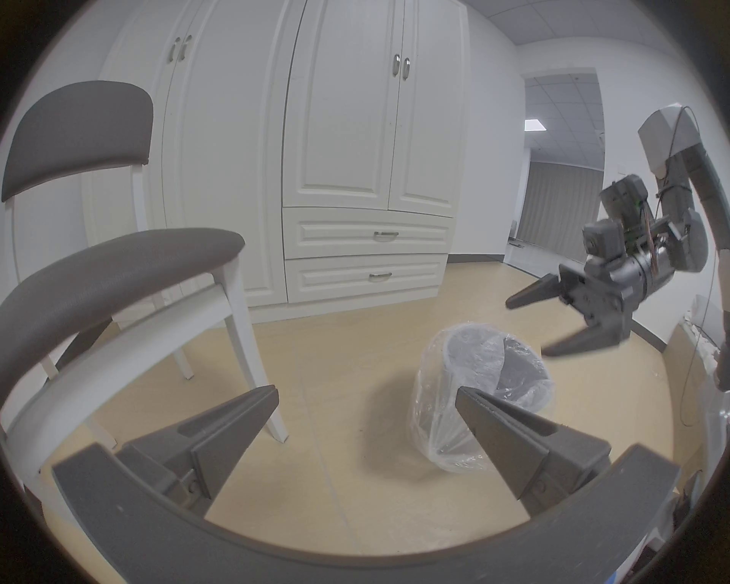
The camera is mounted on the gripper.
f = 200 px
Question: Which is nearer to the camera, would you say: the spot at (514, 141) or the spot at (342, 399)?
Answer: the spot at (342, 399)

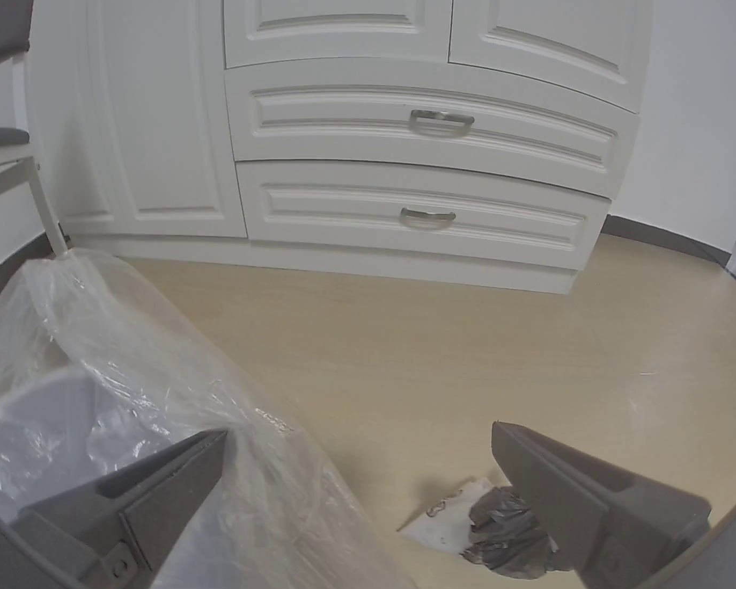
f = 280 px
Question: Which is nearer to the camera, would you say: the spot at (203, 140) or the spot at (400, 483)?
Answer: the spot at (400, 483)

